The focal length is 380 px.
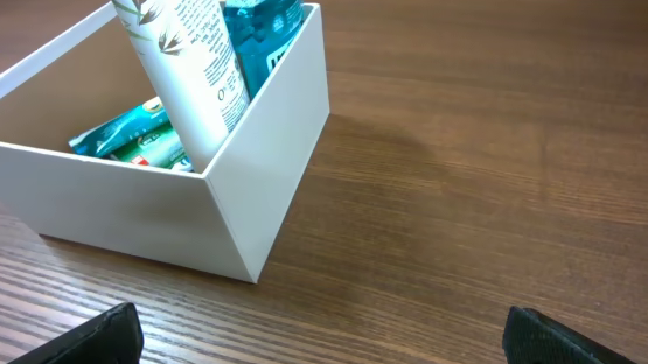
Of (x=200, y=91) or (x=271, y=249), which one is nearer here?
(x=200, y=91)

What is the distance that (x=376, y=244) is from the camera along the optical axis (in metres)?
0.259

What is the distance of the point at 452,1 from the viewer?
506 mm

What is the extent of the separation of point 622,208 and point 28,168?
380 mm

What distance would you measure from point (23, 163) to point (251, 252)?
13.3 centimetres

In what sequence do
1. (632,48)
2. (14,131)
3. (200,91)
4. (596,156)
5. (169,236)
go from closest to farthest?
(200,91) < (169,236) < (14,131) < (596,156) < (632,48)

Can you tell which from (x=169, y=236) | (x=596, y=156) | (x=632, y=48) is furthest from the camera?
(x=632, y=48)

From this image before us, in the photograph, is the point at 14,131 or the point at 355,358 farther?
the point at 14,131

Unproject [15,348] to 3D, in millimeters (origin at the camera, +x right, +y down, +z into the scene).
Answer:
(-186, 101, 231)

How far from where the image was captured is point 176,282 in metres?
0.251

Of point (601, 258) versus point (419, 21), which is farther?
point (419, 21)

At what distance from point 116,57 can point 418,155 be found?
272 mm

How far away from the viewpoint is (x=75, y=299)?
0.820 feet

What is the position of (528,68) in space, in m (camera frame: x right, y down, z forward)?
(0.213, -0.119, 0.388)

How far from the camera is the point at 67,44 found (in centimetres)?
28.5

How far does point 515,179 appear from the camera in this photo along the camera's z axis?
28.8 cm

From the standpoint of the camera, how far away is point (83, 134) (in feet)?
0.978

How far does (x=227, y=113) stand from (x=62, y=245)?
0.583 ft

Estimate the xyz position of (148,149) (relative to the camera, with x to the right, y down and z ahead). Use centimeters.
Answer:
(-13.7, -2.5, 30.0)

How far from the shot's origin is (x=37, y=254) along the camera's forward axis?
0.909 feet

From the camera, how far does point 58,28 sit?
1.803ft

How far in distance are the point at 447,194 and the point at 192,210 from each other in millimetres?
184

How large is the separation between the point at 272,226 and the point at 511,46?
1.136 ft
